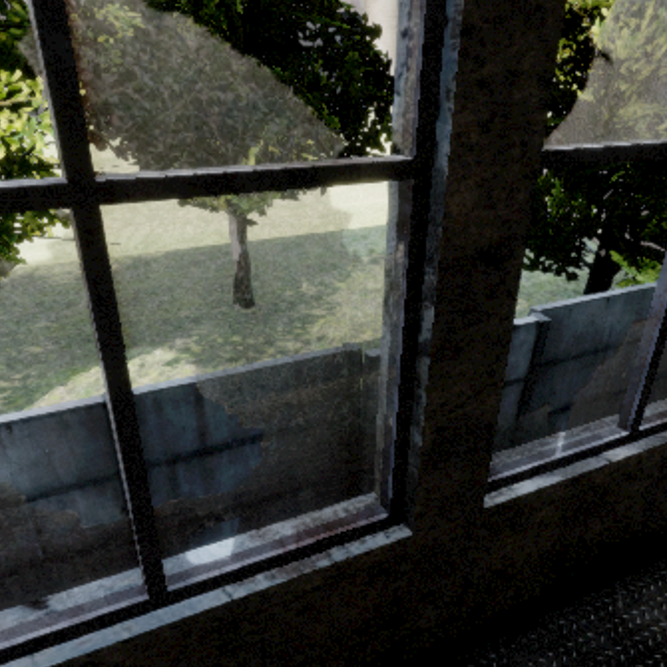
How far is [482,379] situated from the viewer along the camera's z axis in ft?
7.32

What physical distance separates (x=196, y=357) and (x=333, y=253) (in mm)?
10005

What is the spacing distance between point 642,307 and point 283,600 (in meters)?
9.74

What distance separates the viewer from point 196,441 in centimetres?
732

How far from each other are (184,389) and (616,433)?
5055mm

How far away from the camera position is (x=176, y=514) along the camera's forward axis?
7.54 m

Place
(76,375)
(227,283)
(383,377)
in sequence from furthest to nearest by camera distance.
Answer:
1. (227,283)
2. (76,375)
3. (383,377)

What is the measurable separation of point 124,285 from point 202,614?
20.5 metres

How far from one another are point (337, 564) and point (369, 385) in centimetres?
574

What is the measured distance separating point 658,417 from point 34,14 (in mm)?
2969

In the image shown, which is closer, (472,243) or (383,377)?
(472,243)

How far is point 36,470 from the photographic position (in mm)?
6544

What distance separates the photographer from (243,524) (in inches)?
318

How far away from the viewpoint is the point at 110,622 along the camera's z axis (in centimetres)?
194

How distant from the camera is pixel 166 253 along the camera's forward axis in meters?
24.8

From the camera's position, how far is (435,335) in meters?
2.05

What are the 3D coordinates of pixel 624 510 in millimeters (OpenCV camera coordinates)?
(1456, 894, 3061)

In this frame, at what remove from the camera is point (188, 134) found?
586 inches

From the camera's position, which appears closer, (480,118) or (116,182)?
(116,182)

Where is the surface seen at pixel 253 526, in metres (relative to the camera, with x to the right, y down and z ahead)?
(-1.06, 2.58, 8.17)

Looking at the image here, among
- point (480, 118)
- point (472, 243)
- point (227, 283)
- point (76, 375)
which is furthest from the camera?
point (227, 283)

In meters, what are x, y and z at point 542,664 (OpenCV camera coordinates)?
(1.00, 1.59, 2.83)

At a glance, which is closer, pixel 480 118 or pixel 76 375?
pixel 480 118
